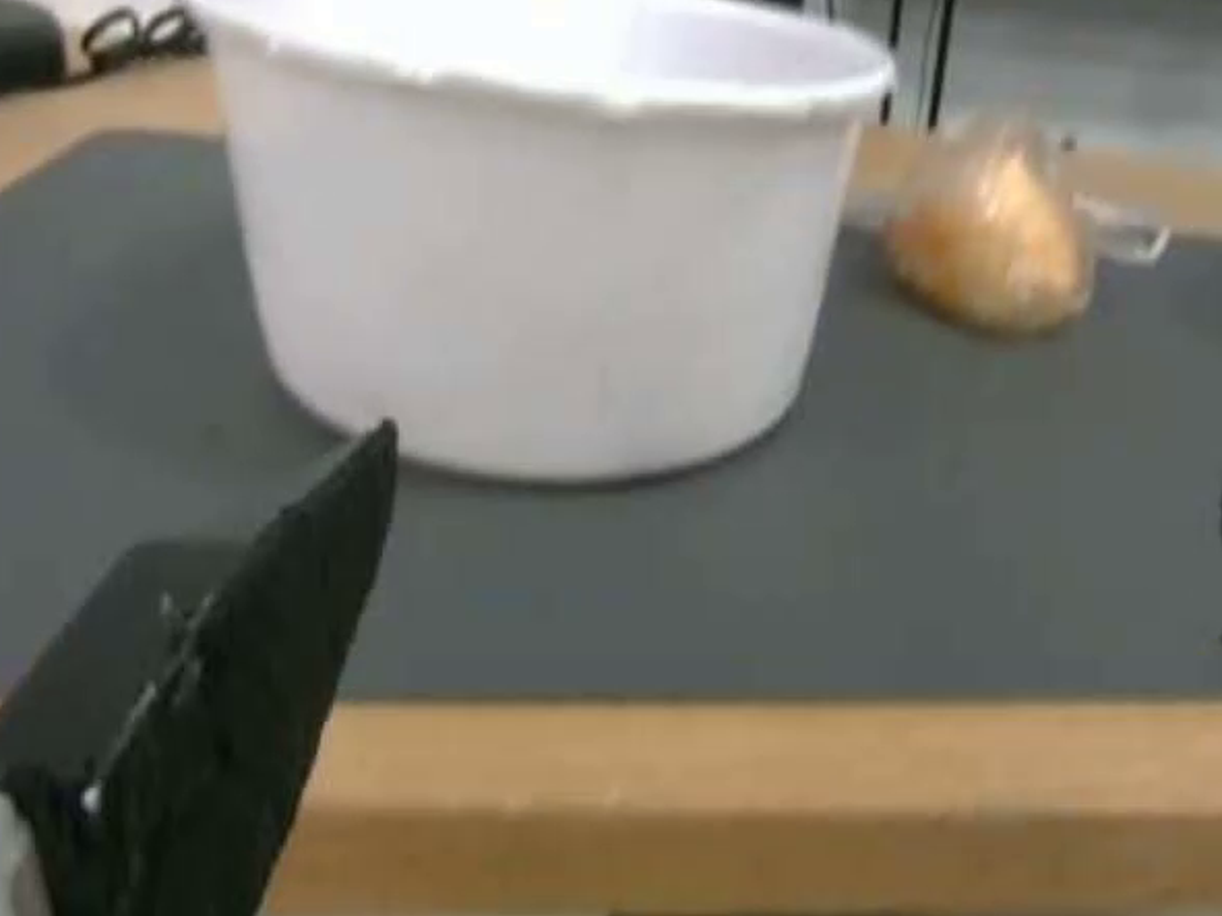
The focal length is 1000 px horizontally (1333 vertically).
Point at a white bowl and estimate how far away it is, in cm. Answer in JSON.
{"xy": [540, 191], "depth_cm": 25.9}
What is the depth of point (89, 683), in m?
0.078
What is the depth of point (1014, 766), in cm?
25.8
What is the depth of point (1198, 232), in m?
0.677
